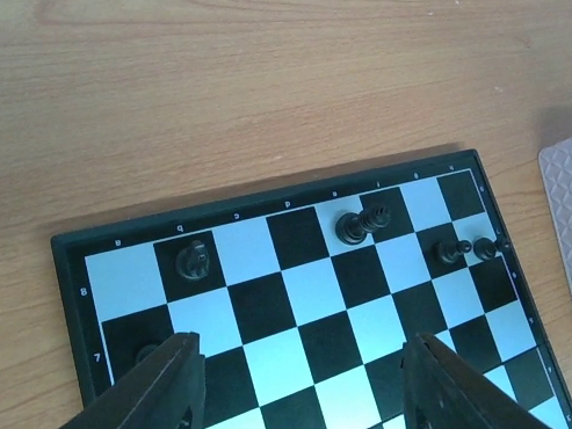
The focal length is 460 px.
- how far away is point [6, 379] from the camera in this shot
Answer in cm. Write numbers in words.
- twenty-two centimetres
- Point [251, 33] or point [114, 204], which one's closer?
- point [114, 204]
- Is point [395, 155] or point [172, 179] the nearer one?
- point [172, 179]
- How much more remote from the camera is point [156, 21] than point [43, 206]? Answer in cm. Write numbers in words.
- five centimetres
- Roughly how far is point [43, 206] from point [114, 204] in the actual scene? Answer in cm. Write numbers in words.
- three centimetres
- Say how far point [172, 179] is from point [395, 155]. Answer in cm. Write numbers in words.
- sixteen centimetres
